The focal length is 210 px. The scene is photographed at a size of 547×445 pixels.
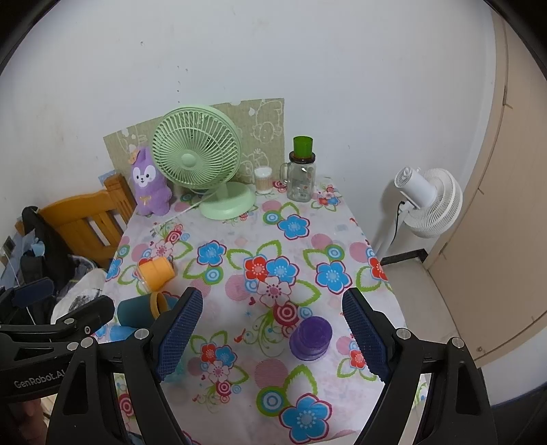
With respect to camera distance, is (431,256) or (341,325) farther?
(431,256)

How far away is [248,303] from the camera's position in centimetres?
40.5

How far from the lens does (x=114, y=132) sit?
481 millimetres

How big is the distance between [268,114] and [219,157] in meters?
0.261

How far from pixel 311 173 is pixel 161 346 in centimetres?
55.9

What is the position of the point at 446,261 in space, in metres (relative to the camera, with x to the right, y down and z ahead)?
(1.153, 0.181, 1.027)

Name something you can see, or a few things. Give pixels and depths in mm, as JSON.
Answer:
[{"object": "purple cup", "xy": [311, 337], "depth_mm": 277}, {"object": "white floor fan", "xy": [427, 202], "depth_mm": 609}]

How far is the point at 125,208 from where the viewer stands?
633 millimetres

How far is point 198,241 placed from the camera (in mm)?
529

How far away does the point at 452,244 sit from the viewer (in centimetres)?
96.0

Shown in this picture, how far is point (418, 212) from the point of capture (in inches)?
25.67

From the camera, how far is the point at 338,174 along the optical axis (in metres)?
0.737

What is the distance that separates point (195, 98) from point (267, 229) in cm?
43.3

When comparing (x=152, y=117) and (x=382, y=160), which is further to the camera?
(x=382, y=160)

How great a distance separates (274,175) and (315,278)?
406 millimetres

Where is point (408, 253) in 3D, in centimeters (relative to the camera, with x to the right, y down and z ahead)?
(96.7, 13.9, 126.3)

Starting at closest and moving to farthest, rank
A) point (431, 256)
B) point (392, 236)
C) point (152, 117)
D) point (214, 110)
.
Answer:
point (214, 110) < point (152, 117) < point (392, 236) < point (431, 256)

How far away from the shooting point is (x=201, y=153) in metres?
0.394
